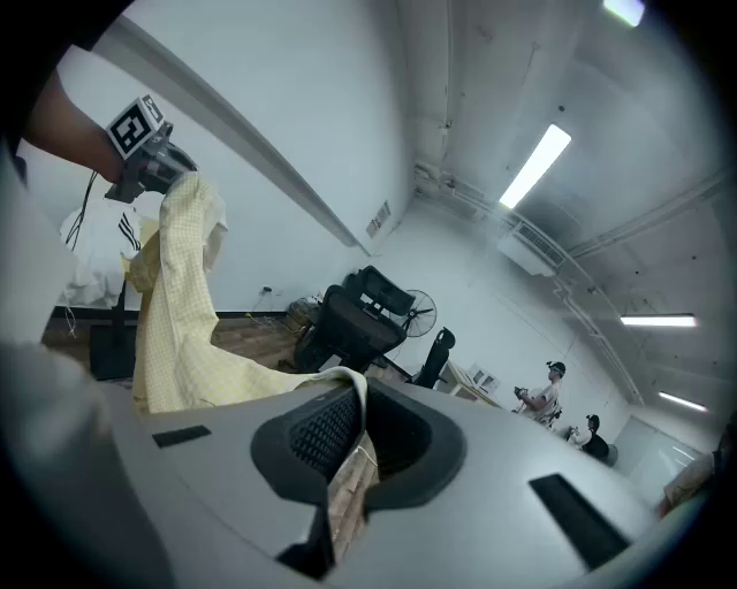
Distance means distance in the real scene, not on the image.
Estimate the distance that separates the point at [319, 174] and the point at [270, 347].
Just about 169.2 centimeters.

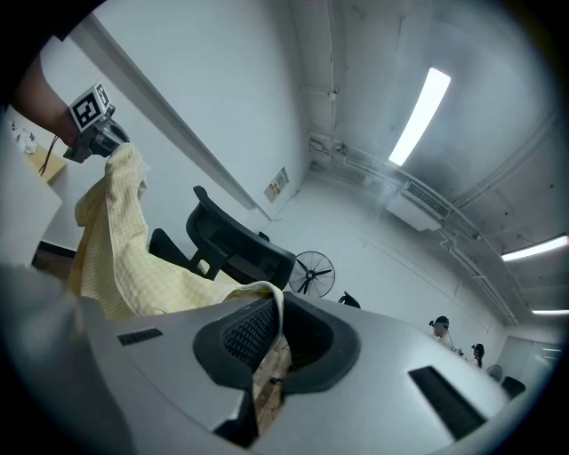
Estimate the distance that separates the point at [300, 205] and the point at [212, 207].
Just about 267.5 centimeters.

